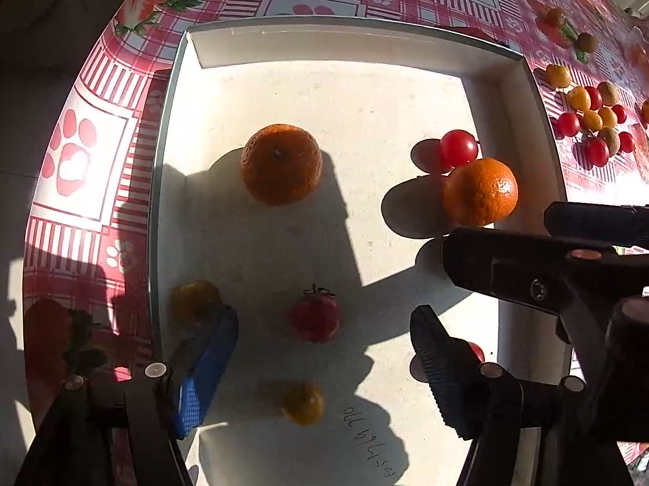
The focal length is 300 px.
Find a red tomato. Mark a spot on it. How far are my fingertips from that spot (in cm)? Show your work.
Where the fingertips would meet: at (322, 308), depth: about 13.1 cm
Red tomato: at (315, 319), depth: about 13.4 cm
Forward = object depth - fingertip depth = 13.4 - 13.1 = 0.3 cm
Right of the fingertips: about -0.3 cm
Down from the fingertips: about 0.6 cm
Distance = sqrt(forward^2 + right^2 + down^2) = sqrt(0.3^2 + (-0.3)^2 + 0.6^2) = 0.7 cm
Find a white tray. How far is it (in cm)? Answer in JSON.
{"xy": [350, 41], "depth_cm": 15.1}
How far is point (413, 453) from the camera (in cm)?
13.7
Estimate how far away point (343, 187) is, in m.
0.15
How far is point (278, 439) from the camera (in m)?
0.13
